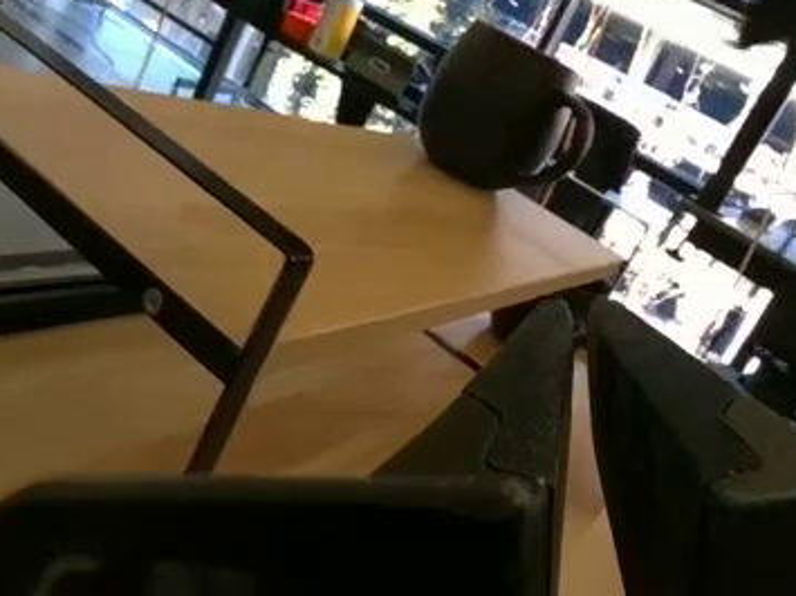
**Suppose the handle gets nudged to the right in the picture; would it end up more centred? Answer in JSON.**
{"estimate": "no"}

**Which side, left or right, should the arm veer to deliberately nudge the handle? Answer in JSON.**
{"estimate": "right"}

